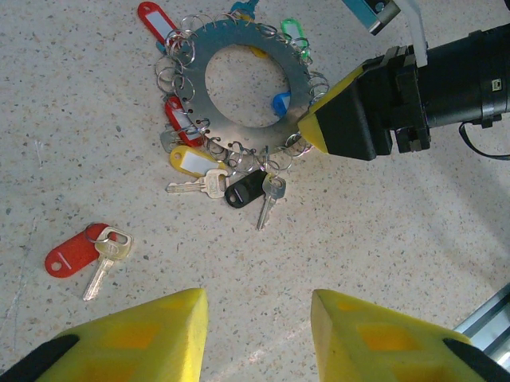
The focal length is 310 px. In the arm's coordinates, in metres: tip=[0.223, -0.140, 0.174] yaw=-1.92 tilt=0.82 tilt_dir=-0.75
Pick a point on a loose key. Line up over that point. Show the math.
Loose key: pixel (87, 255)
Spot straight below the gripper: (177, 285)
Gap right in the picture ≈ -0.065 m
Gap up in the picture ≈ 0.021 m
Picture right, in the arm's axes = (cos(yaw), sin(yaw)) = (cos(-1.92), sin(-1.92)) = (-0.342, -0.940)
Picture up, in the arm's axes = (-sin(yaw), cos(yaw)) = (0.940, -0.342)
Move = gap right · picture right + gap up · picture up = -0.065 · (-0.342, -0.940) + 0.021 · (0.940, -0.342) = (0.042, 0.054) m
New position = tip + move = (0.223, -0.140) + (0.042, 0.054) = (0.265, -0.086) m
Distance to move = √(0.042² + 0.054²) = 0.068 m
Lined up before moving (within 0.02 m)? 0.068 ≥ 0.02, so no
